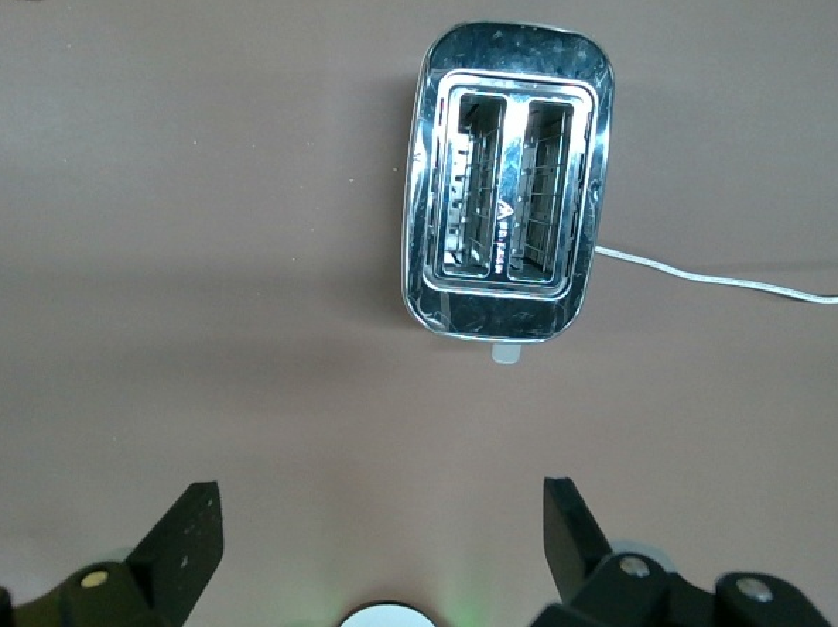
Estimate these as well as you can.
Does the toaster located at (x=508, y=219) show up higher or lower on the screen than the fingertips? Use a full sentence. In the frame, the toaster located at (x=508, y=219) appears higher than the fingertips.
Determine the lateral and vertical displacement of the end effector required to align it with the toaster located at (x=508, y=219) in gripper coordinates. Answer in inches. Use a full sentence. Aligning the claw with the toaster located at (x=508, y=219) in the tool frame takes 3.3 inches to the right and 3.3 inches up.
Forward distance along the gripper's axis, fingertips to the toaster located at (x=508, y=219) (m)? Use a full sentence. The fingertips would draw even with the toaster located at (x=508, y=219) after a forward move of 0.278 meters.
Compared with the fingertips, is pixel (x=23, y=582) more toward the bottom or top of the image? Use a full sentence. Pixel (x=23, y=582) is nearer the bottom of the image than the fingertips.
